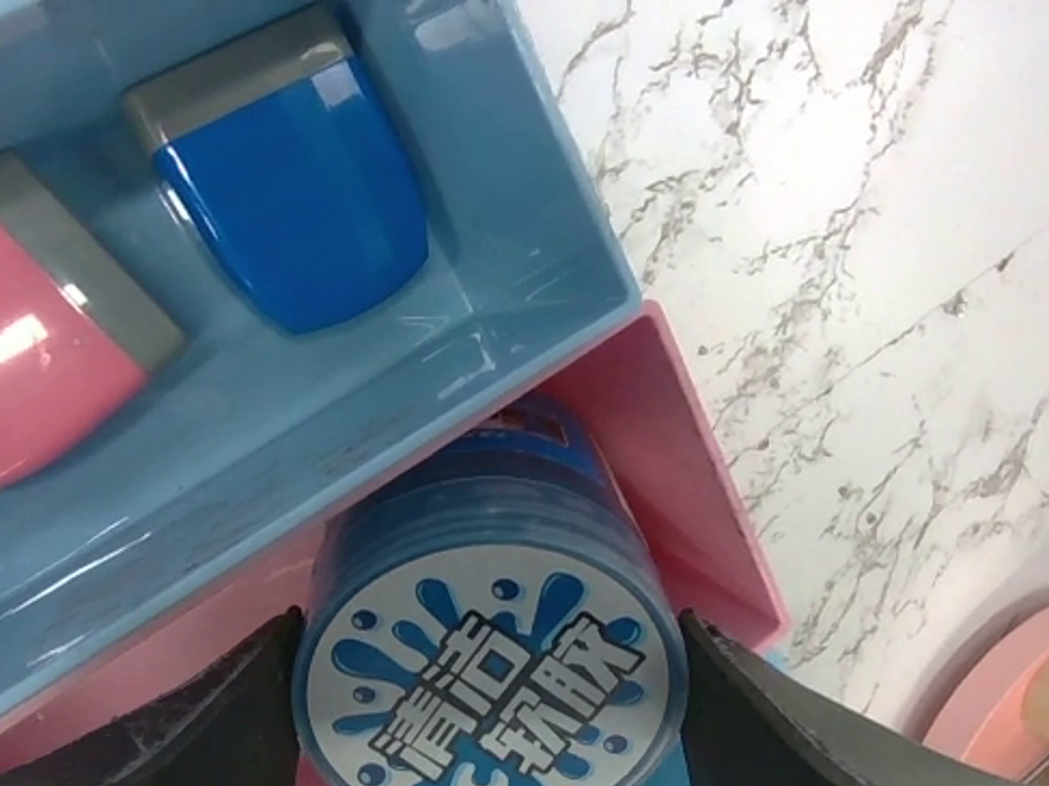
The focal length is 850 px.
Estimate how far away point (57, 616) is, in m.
0.14
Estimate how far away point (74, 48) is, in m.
0.12
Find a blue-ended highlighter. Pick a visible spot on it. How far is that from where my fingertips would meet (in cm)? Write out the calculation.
Where the fingertips would meet: at (491, 636), depth: about 14.9 cm
Blue-ended highlighter: at (270, 134), depth: about 15.4 cm
Ahead = object depth - fingertip depth = 15.4 - 14.9 = 0.5 cm
Right of the fingertips: about -4.1 cm
Down from the fingertips: about -9.1 cm
Straight-line distance = sqrt(ahead^2 + right^2 + down^2) = sqrt(0.5^2 + (-4.1)^2 + (-9.1)^2) = 10.0 cm
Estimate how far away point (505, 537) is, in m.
0.12
